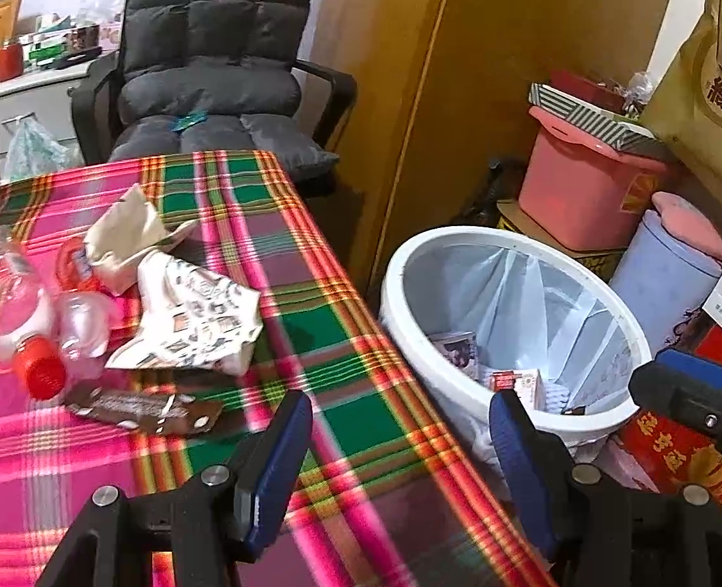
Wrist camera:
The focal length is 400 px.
1. how far away is the spot at (669, 180) from the camera in this shot
[A] 19.6 centimetres [B] 32.5 centimetres [C] 54.0 centimetres
C
2. Give the depth of the spot at (460, 261) relative to the camera.
[A] 54.7 centimetres [B] 38.6 centimetres [C] 77.4 centimetres [D] 27.3 centimetres
B
3. Is the brown snack wrapper at (142, 410) less than 10 centimetres away from where the picture was taken?
[A] No [B] Yes
A
4. depth from camera for the grey chair at (215, 57)
[A] 71.4 centimetres [B] 34.8 centimetres
A
5. Tell me if the spot at (187, 497) is nearer to the camera than 10 centimetres.
[A] Yes [B] No
A
6. Give the 3D distance separating the grey chair at (215, 57) and the plaid table at (343, 358).
[A] 36.6 centimetres [B] 16.8 centimetres [C] 79.9 centimetres [D] 7.7 centimetres
C
7. When you look at this picture and think about how far things are from the camera, which would you say is nearer, the plaid table at (343, 358) or the spot at (366, 53)?
[A] the plaid table at (343, 358) [B] the spot at (366, 53)
A
